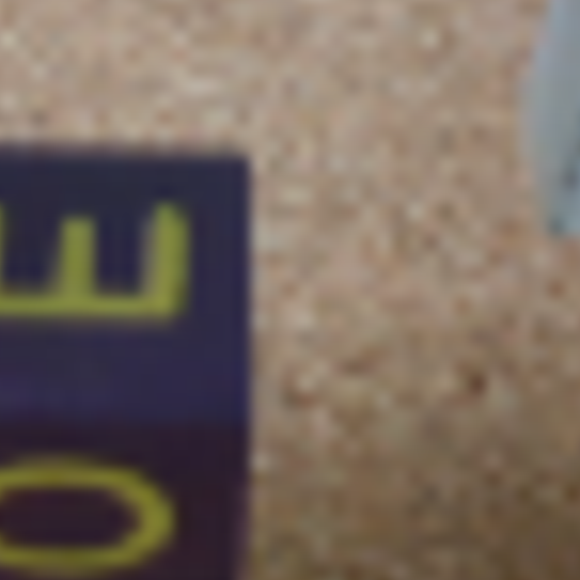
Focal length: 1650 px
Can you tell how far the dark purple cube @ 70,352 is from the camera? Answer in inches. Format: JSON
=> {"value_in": 5.9}
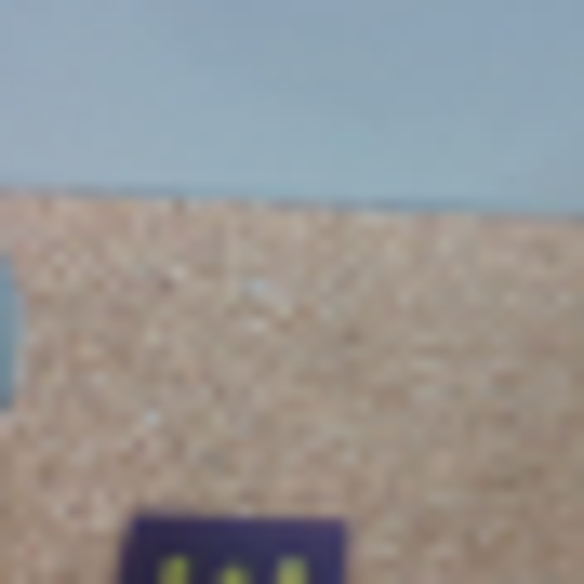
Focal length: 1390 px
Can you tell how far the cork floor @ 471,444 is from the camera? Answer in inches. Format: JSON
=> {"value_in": 12.7}
